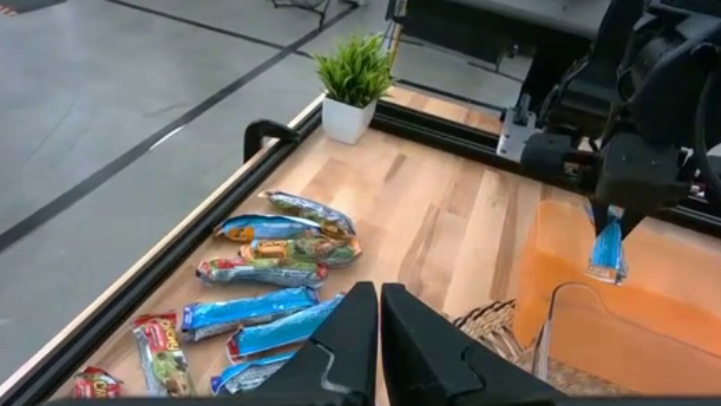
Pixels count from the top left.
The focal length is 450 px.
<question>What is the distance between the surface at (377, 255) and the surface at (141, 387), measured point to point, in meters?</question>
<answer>0.276 meters.</answer>
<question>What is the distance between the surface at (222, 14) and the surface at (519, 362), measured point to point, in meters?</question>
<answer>3.551 meters.</answer>
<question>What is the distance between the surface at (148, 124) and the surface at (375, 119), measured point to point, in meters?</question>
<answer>1.762 meters.</answer>
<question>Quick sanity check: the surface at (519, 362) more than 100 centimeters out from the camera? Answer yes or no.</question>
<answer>No.</answer>
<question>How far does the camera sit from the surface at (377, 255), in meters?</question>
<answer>0.521 meters.</answer>
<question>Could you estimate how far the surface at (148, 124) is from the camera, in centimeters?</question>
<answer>213.3 centimeters.</answer>
